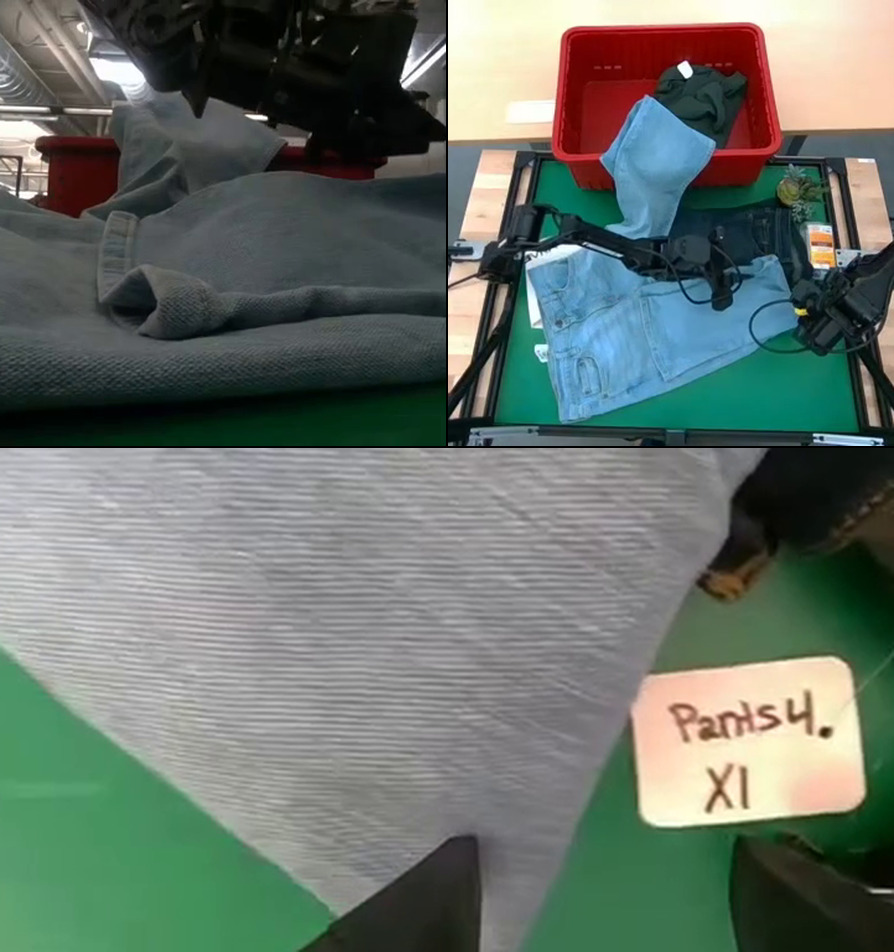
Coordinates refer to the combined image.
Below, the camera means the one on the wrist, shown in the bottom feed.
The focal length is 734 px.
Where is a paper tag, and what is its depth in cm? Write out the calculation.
Location: (750, 741)
Edges: (635, 755), (860, 731)
Size in pixels = √((860 - 635)² + (755 - 731)²) = 226 px
Actual size ≈ 5.2 cm
Depth = focal length × actual size / size in pixels = 734 × 5.2 / 226 = 16.9 cm
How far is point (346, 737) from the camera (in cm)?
11.6
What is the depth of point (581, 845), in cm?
16.5
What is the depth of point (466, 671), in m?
0.111
